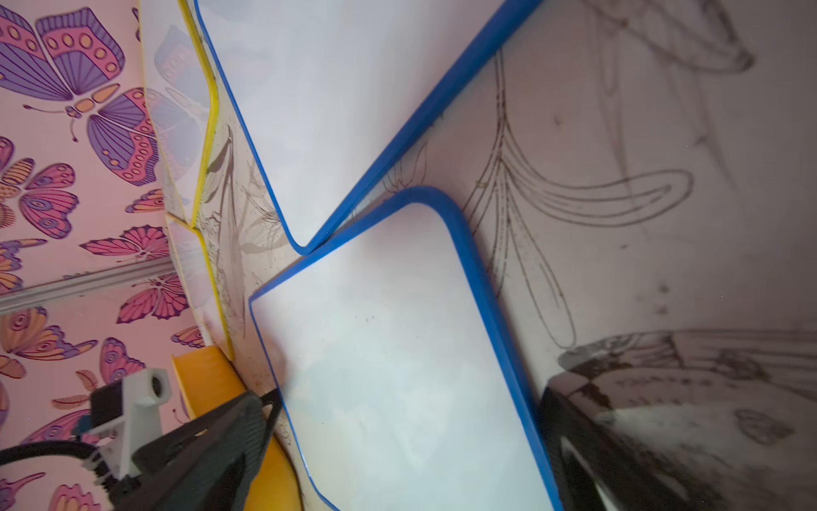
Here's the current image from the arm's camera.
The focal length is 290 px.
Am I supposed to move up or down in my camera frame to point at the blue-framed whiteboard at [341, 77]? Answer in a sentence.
For the fingers to point right at the blue-framed whiteboard at [341, 77], the wrist-cam view says move up.
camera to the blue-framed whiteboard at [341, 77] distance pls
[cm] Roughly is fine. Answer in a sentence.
The distance between the lens and the blue-framed whiteboard at [341, 77] is 13cm.
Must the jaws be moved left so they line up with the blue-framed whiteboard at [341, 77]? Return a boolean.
True
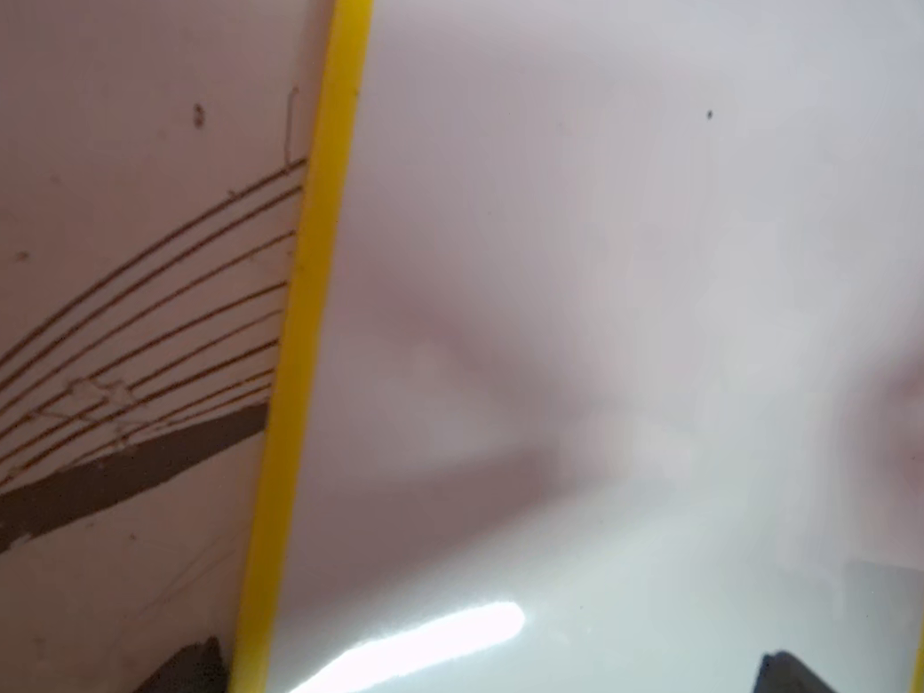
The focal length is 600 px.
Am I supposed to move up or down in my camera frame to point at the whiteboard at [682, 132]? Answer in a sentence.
For the fingers to point right at the whiteboard, the wrist-cam view says move up.
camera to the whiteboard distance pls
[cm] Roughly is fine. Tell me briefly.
The distance between the lens and the whiteboard is 12cm.
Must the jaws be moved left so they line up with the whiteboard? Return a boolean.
False
